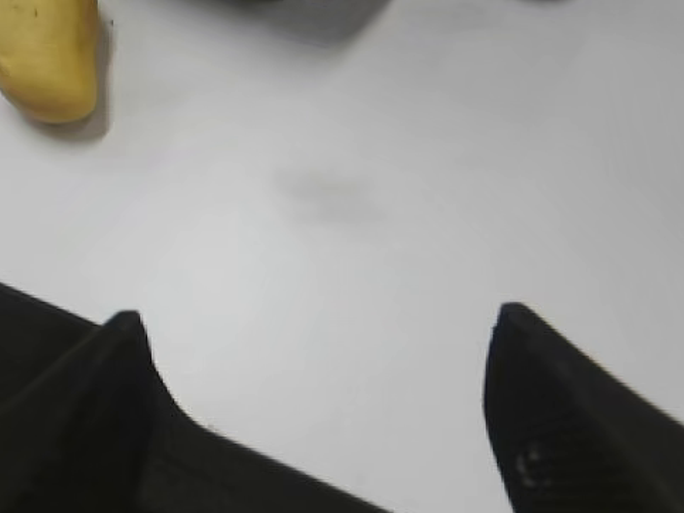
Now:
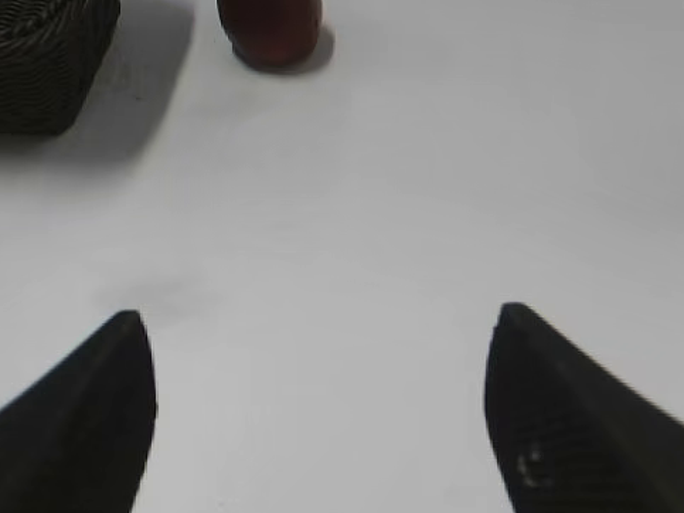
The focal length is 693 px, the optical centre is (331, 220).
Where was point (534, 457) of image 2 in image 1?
on the gripper
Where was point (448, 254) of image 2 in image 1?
[638, 246]
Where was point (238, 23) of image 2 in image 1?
out of view
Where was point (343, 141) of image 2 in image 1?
[564, 86]
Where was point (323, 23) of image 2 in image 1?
out of view
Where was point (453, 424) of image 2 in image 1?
hidden
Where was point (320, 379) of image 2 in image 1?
[464, 326]
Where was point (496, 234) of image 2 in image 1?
out of view
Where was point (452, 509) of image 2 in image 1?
hidden
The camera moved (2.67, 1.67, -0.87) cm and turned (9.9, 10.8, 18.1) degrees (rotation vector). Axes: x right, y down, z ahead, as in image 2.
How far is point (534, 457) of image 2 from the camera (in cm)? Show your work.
Same point in image 1: it moves with the camera, so can't triangulate
Depth ≈ 10.1 cm
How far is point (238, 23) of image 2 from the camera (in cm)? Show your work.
Same point in image 1: out of view, so can't triangulate
Depth ≈ 39.8 cm
